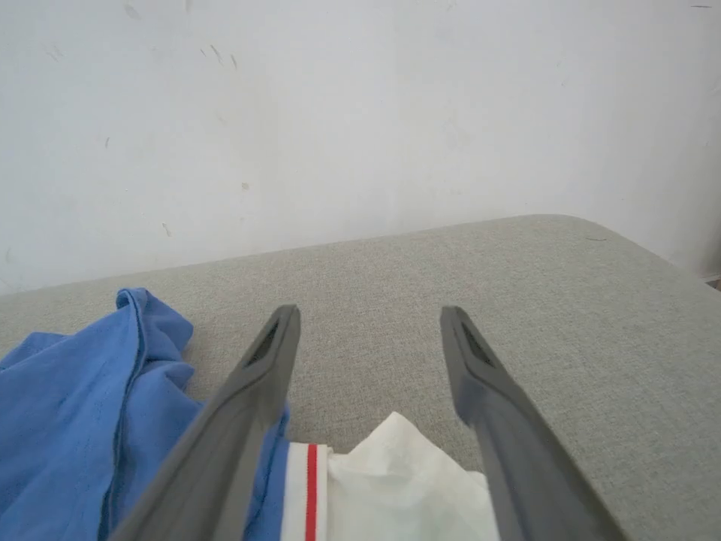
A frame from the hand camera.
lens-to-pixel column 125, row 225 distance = 52.8 centimetres
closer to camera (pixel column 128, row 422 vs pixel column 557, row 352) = pixel column 128, row 422
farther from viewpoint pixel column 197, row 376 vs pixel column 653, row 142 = pixel column 653, row 142
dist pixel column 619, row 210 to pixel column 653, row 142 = 11.7 centimetres
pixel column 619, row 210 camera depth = 62.5 centimetres
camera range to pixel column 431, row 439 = 19.6 centimetres
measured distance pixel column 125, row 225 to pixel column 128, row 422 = 43.9 centimetres
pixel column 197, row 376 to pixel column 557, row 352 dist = 23.9 centimetres
